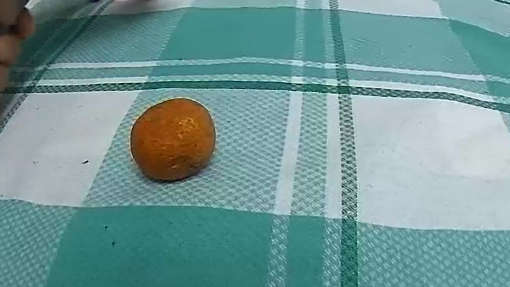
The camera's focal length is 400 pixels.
Operator: From which side should air be blown at the teal-and-white checked cloth at [437, 141] to move it toward the photo's middle, right or left?
Robot: right
Operator: Would it be wrong to say the part of the teal-and-white checked cloth at [437, 141] is in the right half of the picture?
Robot: no
